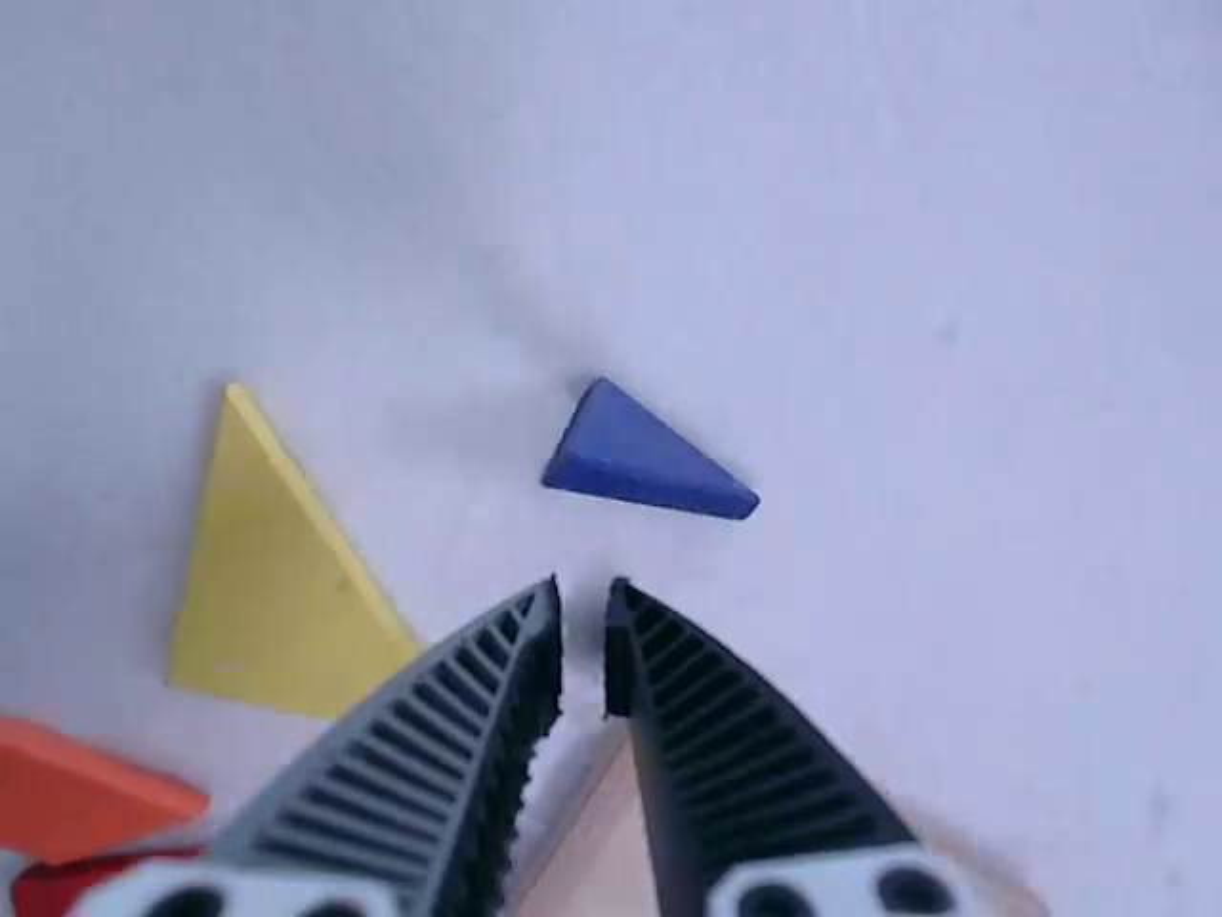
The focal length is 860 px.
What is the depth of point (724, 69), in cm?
19.1
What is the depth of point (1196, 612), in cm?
22.0
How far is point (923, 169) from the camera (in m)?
0.197
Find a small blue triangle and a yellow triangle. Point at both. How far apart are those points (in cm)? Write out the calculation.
Small blue triangle: pixel (617, 453), depth: about 19.0 cm
Yellow triangle: pixel (287, 625), depth: about 19.3 cm
Difference across the image: about 8.3 cm
Depth difference = 19.3 - 19.0 = 0.3 cm
Straight-line distance = sqrt(difference across the image^2 + depth difference^2) = sqrt(8.3^2 + 0.3^2) = 8.3 cm
